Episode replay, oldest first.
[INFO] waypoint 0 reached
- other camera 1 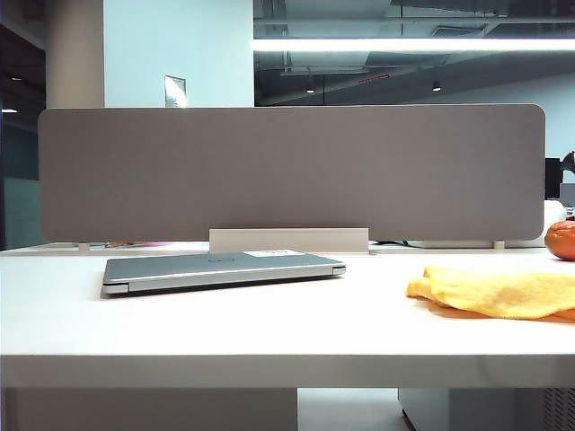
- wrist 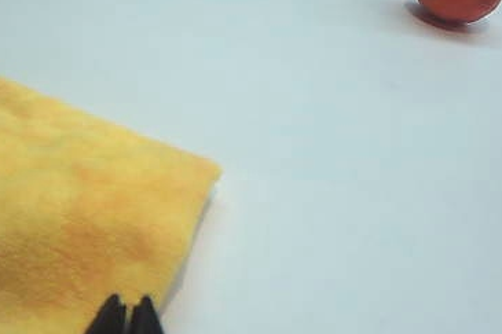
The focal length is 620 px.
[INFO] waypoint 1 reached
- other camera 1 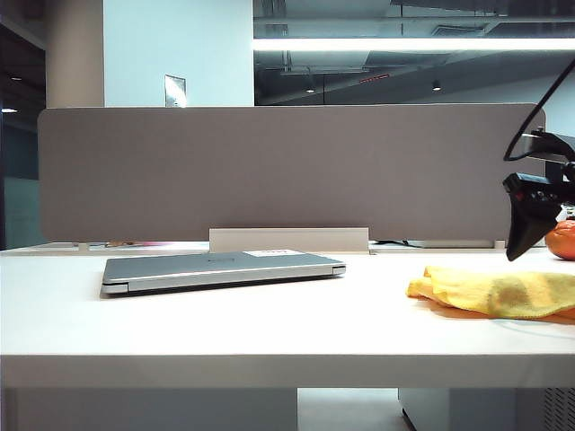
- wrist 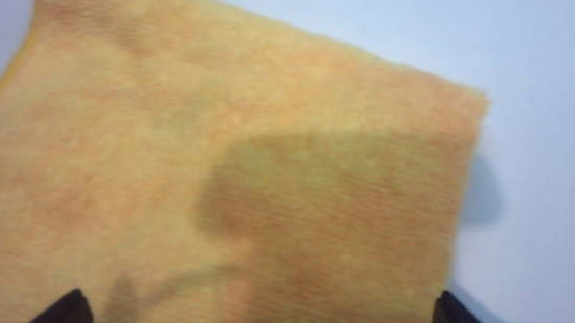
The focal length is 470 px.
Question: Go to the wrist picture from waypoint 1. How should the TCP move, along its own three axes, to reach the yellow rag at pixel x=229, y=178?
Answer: left by 13 millimetres, up by 2 millimetres, forward by 40 millimetres

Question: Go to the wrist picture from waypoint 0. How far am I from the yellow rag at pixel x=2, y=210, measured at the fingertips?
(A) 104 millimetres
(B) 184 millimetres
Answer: B

